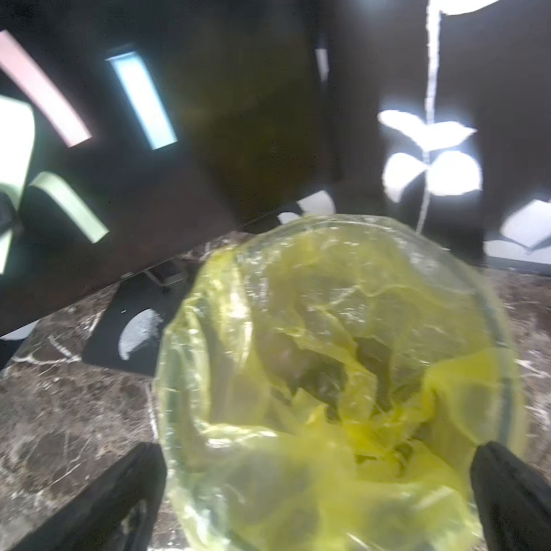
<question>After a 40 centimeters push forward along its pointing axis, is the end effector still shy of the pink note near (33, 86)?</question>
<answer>No</answer>
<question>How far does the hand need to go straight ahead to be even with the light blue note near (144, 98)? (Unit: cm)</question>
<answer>Approximately 24.4 centimeters</answer>
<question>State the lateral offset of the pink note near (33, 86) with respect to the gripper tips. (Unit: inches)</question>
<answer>Left: 8.7 inches</answer>
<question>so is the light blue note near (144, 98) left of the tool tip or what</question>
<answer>Yes</answer>
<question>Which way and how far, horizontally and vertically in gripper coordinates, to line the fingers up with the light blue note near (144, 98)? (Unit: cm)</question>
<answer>Left: 14.9 centimeters / up: 9.6 centimeters</answer>
